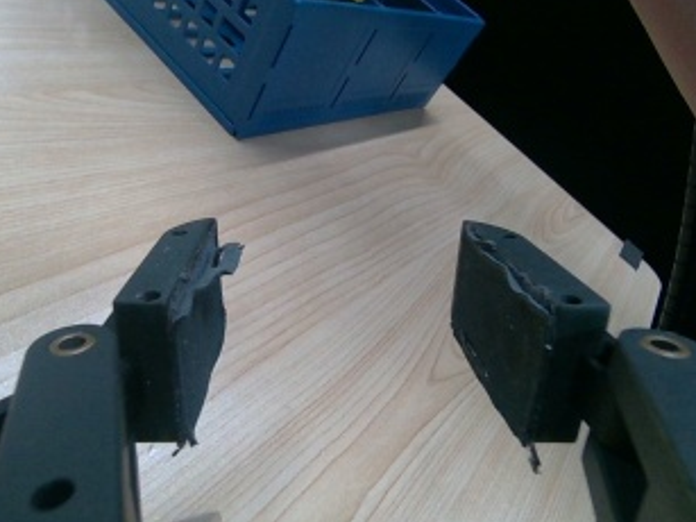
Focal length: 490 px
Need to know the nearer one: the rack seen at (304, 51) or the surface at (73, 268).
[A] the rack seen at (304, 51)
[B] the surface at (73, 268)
[B]
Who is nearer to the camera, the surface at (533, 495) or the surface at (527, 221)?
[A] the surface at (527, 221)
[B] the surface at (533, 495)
[B]
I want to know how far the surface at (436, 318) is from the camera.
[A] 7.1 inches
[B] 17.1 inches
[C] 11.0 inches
[C]
